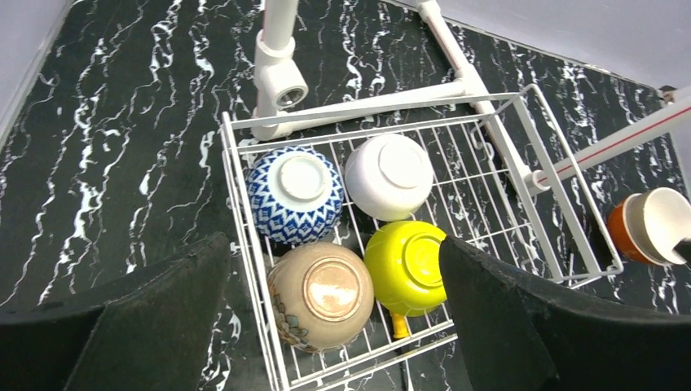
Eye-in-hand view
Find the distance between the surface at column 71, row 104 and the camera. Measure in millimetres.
416 millimetres
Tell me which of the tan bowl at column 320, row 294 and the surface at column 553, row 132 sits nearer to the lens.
the tan bowl at column 320, row 294
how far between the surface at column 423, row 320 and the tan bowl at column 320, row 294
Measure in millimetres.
196 millimetres
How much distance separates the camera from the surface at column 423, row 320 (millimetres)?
452 millimetres
